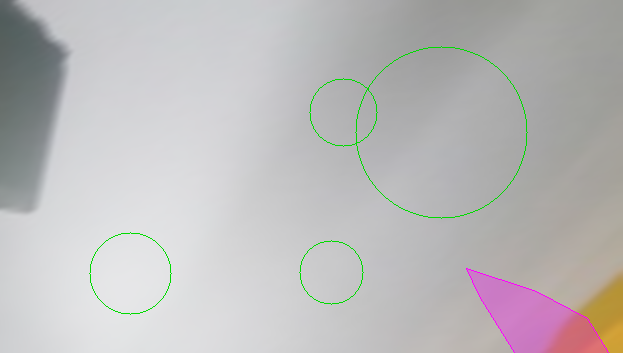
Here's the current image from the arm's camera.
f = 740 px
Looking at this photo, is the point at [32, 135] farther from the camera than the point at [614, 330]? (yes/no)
no

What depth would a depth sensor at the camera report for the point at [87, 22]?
around 23.4 cm

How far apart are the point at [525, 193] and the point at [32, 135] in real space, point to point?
around 15.8 cm

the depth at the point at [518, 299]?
around 24.5 cm

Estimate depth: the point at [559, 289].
around 23.8 cm

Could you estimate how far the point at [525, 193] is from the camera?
around 22.2 cm

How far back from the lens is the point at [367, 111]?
around 22.3 cm

